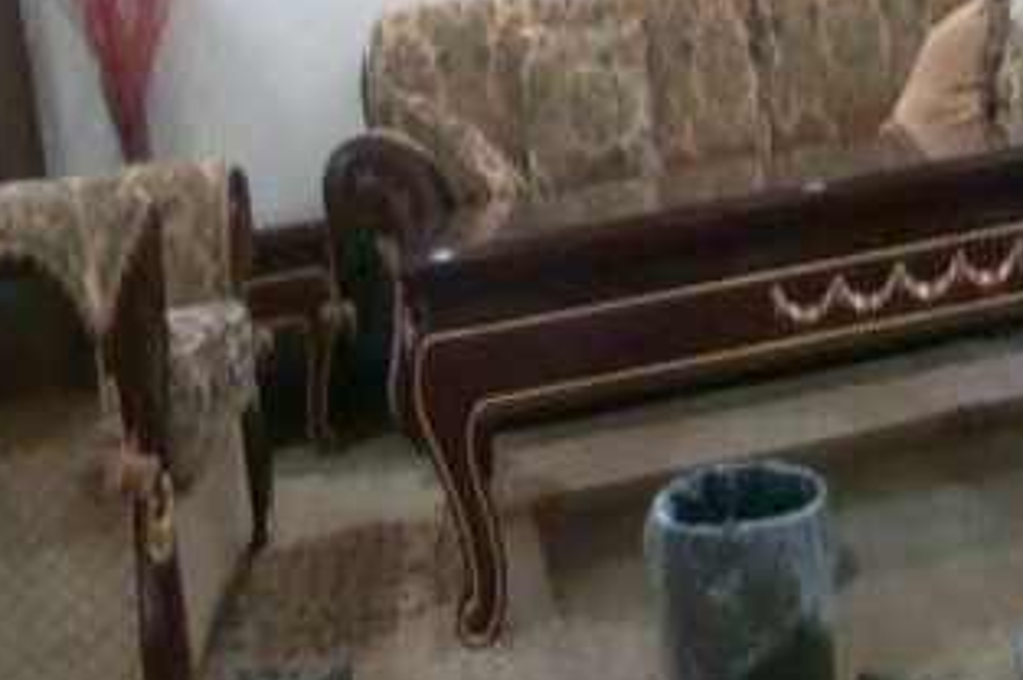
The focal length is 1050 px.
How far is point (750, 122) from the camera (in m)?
3.417
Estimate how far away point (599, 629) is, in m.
1.753
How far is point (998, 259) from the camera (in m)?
1.792
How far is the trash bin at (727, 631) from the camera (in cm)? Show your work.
Physical size ≈ 20.4 cm
Edge pixels: (664, 640), (832, 617)
Size in the image = sqrt((832 - 664)^2 + (640 - 617)^2) = 170 px
Depth = focal length * physical size / size in the image = 1050 * 20.4 / 170 = 126.0 cm
